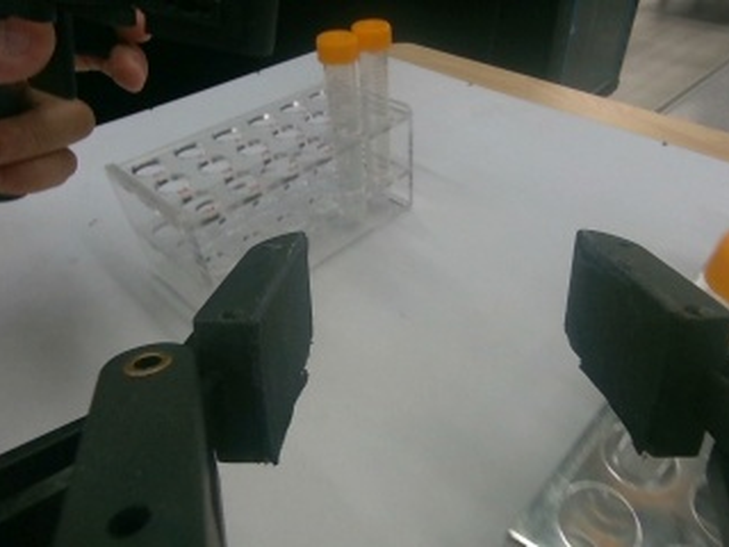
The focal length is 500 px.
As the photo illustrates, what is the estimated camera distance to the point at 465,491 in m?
0.20

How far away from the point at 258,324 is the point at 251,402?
0.01 metres

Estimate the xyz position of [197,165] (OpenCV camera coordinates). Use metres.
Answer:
(-0.088, -0.058, 0.271)

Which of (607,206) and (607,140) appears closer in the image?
(607,206)

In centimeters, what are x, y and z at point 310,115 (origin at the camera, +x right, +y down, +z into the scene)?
(-3.2, -9.8, 31.0)

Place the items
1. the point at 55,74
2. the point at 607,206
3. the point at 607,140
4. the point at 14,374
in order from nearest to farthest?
the point at 55,74
the point at 14,374
the point at 607,206
the point at 607,140

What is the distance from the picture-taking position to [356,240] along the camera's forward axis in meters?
0.32

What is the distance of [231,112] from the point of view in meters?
0.48

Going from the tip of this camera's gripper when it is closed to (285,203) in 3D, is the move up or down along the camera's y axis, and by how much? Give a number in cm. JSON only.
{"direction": "up", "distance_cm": 4.3}

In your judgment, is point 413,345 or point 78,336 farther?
point 78,336

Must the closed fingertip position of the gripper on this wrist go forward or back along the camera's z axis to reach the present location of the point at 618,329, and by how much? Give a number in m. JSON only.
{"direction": "back", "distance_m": 0.028}

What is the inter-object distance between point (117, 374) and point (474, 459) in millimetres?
172

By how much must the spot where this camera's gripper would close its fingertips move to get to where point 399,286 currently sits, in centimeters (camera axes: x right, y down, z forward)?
(0.3, 0.1, 17.8)

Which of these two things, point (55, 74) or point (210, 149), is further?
point (210, 149)

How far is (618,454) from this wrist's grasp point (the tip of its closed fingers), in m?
0.07

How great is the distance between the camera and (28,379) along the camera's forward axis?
0.856 ft

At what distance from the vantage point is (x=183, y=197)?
248 mm

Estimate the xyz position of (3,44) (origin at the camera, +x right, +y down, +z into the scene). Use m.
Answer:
(-0.111, -0.071, 0.161)

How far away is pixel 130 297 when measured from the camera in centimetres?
29.9

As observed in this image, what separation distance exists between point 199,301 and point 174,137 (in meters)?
0.22

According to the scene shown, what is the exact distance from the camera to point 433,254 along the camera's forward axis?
1.010 ft

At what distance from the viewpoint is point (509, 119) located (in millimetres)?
436

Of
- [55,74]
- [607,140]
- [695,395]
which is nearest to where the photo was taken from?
[695,395]

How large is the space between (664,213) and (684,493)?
0.26 meters

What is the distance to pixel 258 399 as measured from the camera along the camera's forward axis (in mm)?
76

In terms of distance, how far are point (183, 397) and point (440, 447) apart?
0.17 m

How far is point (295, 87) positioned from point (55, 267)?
0.977 feet
